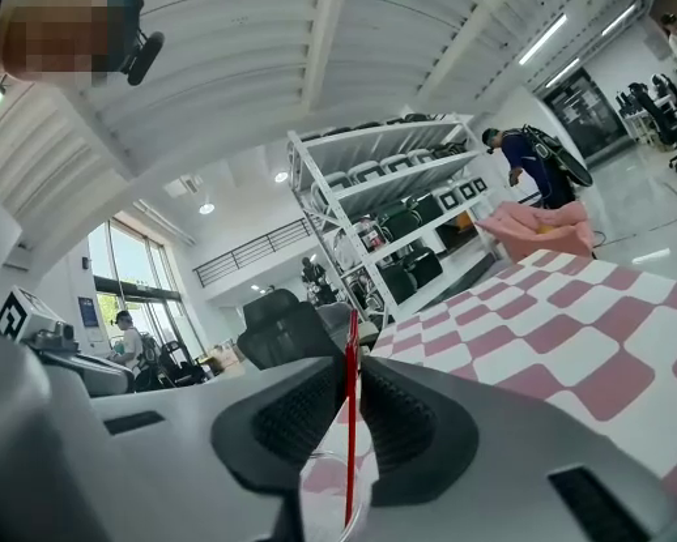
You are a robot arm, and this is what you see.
Input: point (x=388, y=346) or point (x=481, y=248) nearer to camera
Output: Point (x=388, y=346)
Input: Tell me the distance from the camera to point (x=442, y=272). Give it in cm.
Output: Around 141 centimeters
Input: Tell me the distance from the viewpoint to point (x=390, y=226). Give it in cm.
Output: Around 130 centimeters
Input: What's the difference between how far point (x=475, y=195) is and how far point (x=467, y=310) is from the camera (cm)?
Output: Around 121 centimeters
Input: How far away does point (x=490, y=306) sit from the point where this was shot (cm)?
Output: Around 40 centimeters
Input: Estimate, in the real 3D scene, the distance from point (x=481, y=248) to point (x=442, y=272). Give it in cm.
Output: Around 45 centimeters
